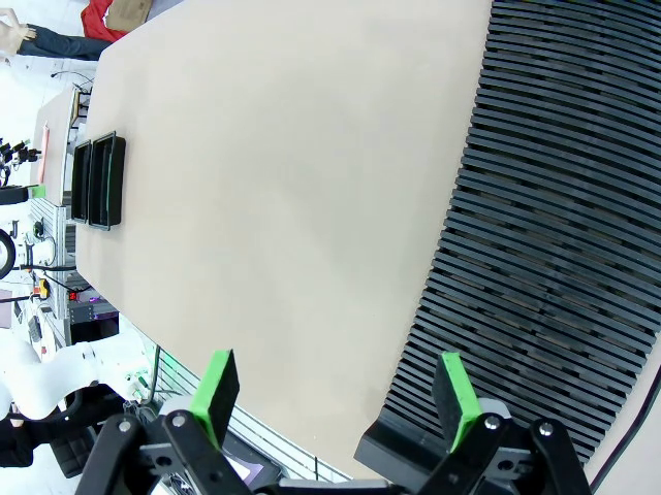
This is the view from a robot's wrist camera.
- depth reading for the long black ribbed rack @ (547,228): 9 inches
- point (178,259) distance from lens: 20 inches
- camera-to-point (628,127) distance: 7 inches
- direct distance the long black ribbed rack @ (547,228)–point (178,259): 19 inches
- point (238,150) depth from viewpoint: 17 inches
